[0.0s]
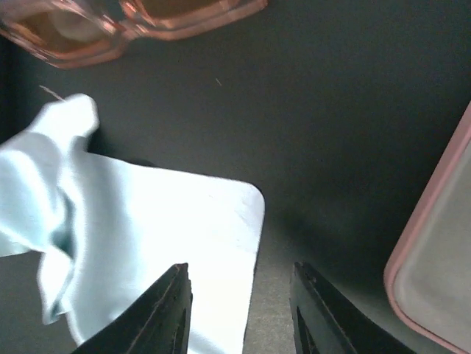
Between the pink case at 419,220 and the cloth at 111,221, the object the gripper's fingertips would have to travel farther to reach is the cloth.
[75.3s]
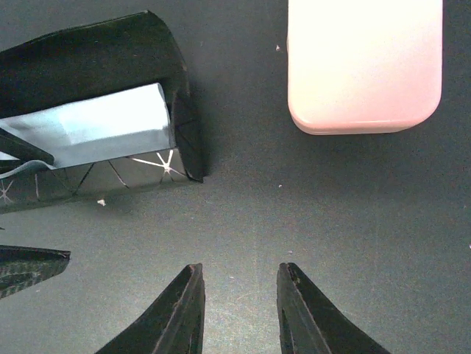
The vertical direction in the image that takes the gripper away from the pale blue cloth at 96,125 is down.
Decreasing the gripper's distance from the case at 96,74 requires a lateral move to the left.
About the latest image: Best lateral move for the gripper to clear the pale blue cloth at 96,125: right.
